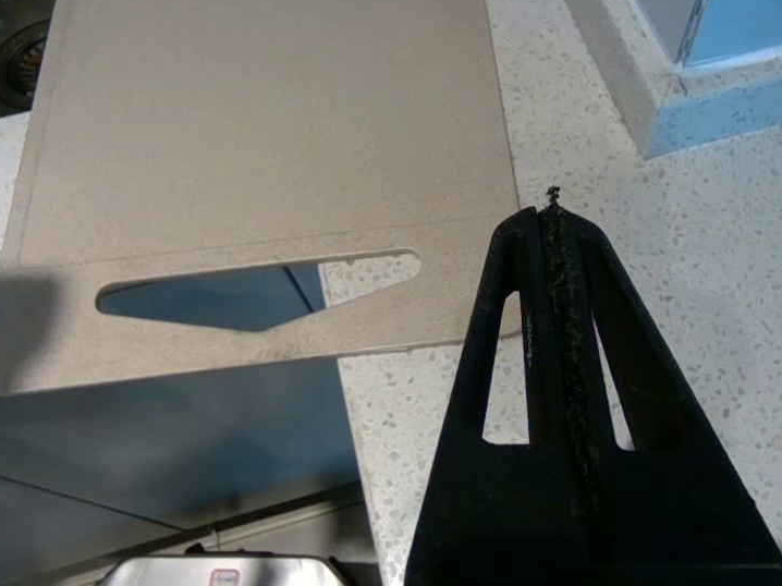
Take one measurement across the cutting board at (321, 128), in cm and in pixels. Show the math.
Actual span ≈ 23.1 cm
Edge pixels: (29, 128), (506, 128)
Span in pixels = 506 − 29 = 477 px
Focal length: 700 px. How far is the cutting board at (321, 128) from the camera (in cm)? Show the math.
Depth = focal length × actual span ÷ span in pixels = 700 × 23.1 ÷ 477 = 33.9 cm
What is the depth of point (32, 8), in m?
0.694
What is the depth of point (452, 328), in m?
0.298
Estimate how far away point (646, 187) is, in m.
0.333
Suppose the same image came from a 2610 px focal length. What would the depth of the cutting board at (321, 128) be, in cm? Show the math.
Depth = focal length × actual span ÷ span in pixels = 2610 × 23.1 ÷ 477 = 126.4 cm
